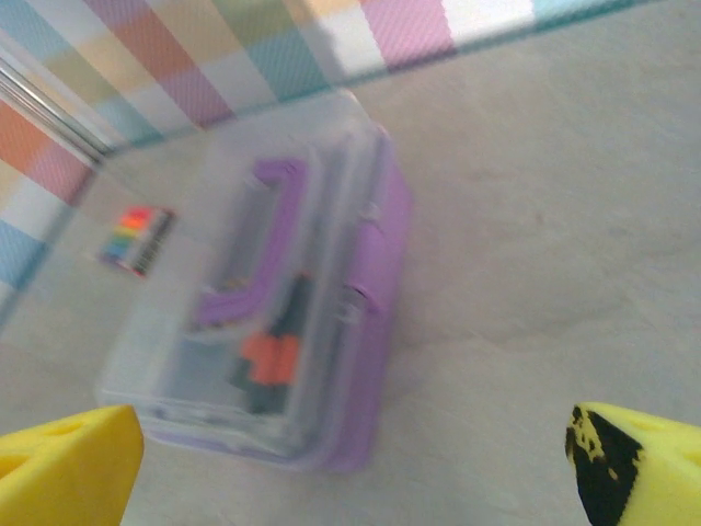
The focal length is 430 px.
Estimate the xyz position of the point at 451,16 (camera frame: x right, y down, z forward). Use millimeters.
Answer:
(118, -275, 474)

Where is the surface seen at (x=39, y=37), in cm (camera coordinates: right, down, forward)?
(-45.5, -33.7, 63.5)

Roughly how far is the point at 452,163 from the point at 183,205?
36.6 centimetres

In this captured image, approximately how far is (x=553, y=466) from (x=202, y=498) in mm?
261

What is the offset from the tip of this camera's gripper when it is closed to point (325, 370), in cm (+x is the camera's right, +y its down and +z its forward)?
(-1.3, 2.9, 16.8)

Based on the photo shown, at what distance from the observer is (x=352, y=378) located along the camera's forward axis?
267 millimetres

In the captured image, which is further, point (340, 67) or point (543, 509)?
point (340, 67)

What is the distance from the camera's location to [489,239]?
1.130ft

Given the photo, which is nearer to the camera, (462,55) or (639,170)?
(639,170)

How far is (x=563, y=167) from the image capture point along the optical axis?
0.349 metres

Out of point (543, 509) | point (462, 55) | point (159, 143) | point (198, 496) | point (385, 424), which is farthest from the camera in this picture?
point (159, 143)

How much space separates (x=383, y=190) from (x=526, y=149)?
0.143 m

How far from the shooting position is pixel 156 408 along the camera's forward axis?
26.2 cm

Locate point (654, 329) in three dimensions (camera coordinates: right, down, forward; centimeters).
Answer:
(18.9, 4.0, 26.1)

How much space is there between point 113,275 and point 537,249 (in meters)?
0.515

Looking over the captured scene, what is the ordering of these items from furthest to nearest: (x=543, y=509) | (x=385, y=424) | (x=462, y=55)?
(x=462, y=55)
(x=385, y=424)
(x=543, y=509)

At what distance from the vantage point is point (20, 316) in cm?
62.5

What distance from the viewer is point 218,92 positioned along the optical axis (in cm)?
64.6

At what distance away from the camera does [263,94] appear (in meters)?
0.630

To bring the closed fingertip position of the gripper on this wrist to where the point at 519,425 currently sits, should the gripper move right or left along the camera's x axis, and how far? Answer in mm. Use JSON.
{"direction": "right", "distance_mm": 107}

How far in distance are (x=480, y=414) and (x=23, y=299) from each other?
0.685m

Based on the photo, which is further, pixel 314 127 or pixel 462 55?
pixel 462 55

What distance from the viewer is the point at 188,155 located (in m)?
0.649

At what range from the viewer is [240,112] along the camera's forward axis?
66.8 cm

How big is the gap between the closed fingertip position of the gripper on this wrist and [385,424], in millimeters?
227

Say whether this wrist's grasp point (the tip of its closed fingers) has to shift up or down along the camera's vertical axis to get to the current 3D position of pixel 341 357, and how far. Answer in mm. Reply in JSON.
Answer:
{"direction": "down", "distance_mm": 23}

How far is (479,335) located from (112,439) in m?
0.266
